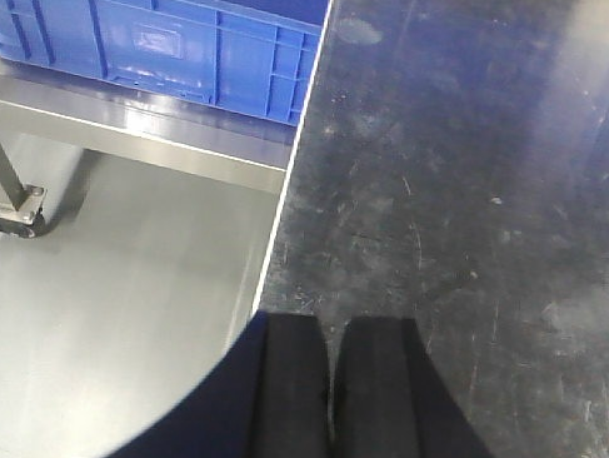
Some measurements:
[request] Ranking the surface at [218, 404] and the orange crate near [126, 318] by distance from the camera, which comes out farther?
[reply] orange crate not visible
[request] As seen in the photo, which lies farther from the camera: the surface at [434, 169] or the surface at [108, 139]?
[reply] the surface at [108, 139]
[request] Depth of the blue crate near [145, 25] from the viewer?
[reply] about 67.6 centimeters
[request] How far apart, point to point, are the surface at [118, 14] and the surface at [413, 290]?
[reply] about 54.6 centimeters
